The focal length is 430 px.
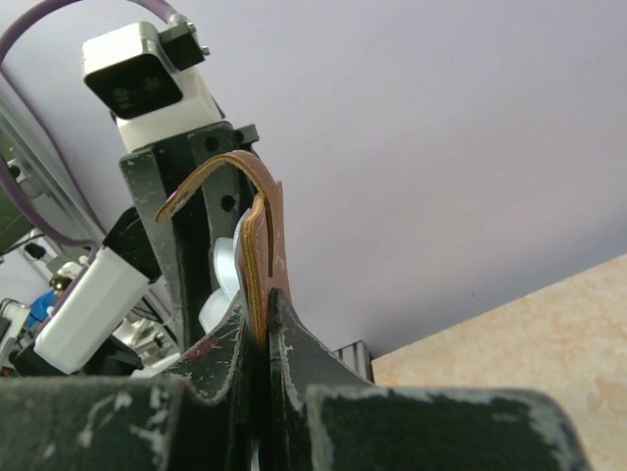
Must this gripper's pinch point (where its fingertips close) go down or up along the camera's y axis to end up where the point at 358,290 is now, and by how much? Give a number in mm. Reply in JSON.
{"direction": "down", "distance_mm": 74}

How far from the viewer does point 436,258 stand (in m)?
0.710

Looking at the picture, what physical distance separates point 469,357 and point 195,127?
0.545 m

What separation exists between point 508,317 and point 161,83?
0.616 metres

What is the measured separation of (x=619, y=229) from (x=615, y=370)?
0.256 metres

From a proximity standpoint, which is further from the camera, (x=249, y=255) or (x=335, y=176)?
(x=335, y=176)

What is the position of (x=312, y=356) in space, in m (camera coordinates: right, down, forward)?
(0.000, 0.025, 0.087)

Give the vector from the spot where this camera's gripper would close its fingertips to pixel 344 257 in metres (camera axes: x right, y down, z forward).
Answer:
(0.067, 0.016, 0.570)

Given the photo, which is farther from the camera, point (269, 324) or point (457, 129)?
point (457, 129)

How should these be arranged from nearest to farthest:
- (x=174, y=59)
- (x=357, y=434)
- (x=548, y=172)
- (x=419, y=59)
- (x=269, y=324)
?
(x=357, y=434) < (x=269, y=324) < (x=174, y=59) < (x=419, y=59) < (x=548, y=172)

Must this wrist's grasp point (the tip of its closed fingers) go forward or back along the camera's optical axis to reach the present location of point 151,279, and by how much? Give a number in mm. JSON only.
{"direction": "forward", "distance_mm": 209}

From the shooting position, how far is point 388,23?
0.576 metres

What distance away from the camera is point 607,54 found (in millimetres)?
585

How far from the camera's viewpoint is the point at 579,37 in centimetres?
57.8

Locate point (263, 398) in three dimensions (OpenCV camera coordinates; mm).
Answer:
(-13, 41, 105)

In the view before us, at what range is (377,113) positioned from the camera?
2.043 feet

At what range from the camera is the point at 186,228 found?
8.98 inches

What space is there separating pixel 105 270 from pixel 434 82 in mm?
492

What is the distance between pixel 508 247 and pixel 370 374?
300 millimetres

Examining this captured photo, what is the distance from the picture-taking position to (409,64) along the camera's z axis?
1.954 ft

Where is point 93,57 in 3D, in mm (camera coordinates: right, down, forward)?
(-112, -90, 205)

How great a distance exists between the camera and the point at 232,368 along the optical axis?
0.079 metres

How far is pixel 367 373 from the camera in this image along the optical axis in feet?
2.342

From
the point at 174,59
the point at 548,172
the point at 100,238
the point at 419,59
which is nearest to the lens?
the point at 174,59

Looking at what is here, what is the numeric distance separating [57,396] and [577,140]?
72.8 cm

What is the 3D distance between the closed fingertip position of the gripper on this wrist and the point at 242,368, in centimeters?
6.9

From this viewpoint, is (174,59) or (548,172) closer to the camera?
(174,59)
